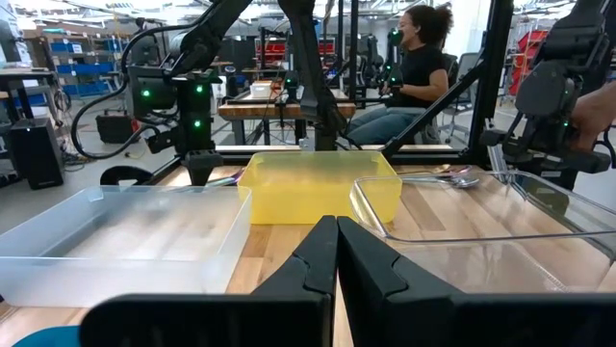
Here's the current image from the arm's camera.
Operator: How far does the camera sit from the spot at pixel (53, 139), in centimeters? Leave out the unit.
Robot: 290.6
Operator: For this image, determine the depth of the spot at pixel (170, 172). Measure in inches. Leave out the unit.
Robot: 28.8
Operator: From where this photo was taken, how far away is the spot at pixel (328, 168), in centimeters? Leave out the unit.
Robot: 65.9
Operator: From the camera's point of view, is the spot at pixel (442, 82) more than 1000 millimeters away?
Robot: Yes.
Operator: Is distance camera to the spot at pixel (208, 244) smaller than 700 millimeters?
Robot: Yes.
